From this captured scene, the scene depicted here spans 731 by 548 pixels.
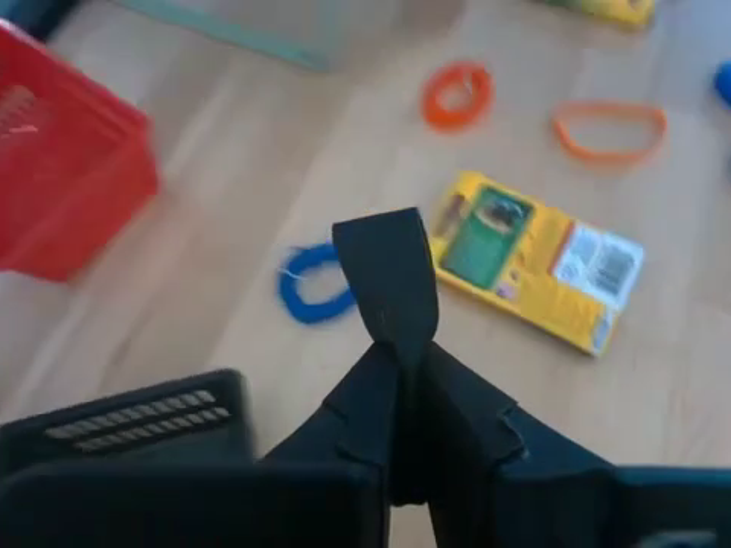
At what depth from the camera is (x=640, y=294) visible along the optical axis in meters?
0.281

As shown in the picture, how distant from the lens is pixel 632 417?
0.255m

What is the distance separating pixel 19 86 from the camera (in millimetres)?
330

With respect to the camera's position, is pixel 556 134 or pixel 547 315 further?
pixel 556 134

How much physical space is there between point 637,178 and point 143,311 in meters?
0.311

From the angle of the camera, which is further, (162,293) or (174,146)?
(174,146)

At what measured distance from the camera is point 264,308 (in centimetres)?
28.4

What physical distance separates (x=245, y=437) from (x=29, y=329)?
6.51 inches

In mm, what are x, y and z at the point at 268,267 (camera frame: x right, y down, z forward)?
(-58, -4, 294)

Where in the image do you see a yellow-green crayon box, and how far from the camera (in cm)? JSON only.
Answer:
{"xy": [542, 273], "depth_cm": 27.4}

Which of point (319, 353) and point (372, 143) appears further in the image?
point (372, 143)

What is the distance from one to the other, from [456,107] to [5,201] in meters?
0.303

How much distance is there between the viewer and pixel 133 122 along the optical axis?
0.273 metres

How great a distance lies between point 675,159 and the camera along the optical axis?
31.5cm

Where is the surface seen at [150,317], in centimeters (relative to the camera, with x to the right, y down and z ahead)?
(-12.6, 2.5, 28.4)

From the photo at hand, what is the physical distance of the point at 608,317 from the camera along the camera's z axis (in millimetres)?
264

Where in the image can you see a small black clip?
(386, 274)

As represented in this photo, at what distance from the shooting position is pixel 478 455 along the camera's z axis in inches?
2.48

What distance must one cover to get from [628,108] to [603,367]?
0.179 m
